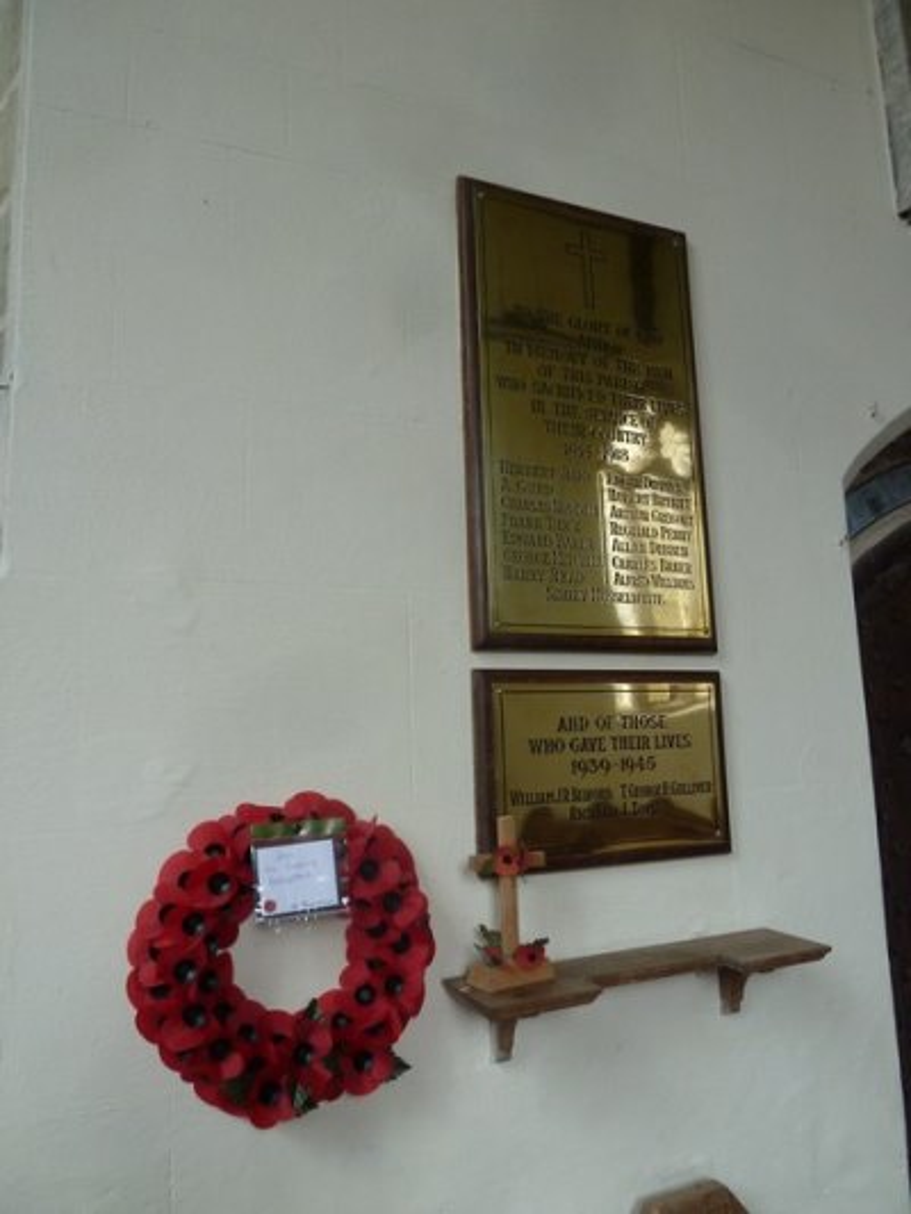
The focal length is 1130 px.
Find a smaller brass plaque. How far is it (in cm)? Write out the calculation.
Position in the image: (602, 764)
Edge pixels: (477, 745), (725, 782)
Apparent span = sqrt((725 - 477)^2 + (782 - 745)^2) = 251 px
True span: about 40.3 cm
Distance from the camera = focal length * true span / apparent span = 1130 * 40.3 / 251 = 181.4 cm
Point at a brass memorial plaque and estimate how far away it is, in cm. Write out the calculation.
Position in the image: (579, 429)
Edge pixels: (547, 201), (606, 647)
Apparent span = sqrt((606 - 547)^2 + (647 - 201)^2) = 450 px
True span: about 75.5 cm
Distance from the camera = focal length * true span / apparent span = 1130 * 75.5 / 450 = 189.6 cm
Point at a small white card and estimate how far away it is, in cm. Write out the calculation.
Position in the image: (297, 878)
Edge pixels: (258, 887), (338, 868)
Apparent span = sqrt((338 - 258)^2 + (887 - 868)^2) = 82 px
True span: about 11.0 cm
Distance from the camera = focal length * true span / apparent span = 1130 * 11.0 / 82 = 151.6 cm
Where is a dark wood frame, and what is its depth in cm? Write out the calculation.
Position in the image: (477, 447)
Edge pixels: (513, 192), (572, 647)
Apparent span = sqrt((572 - 513)^2 + (647 - 192)^2) = 459 px
True span: about 71.7 cm
Distance from the camera = focal length * true span / apparent span = 1130 * 71.7 / 459 = 176.5 cm
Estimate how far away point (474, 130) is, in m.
1.913
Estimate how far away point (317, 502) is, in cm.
170.2
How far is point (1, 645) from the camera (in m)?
1.500
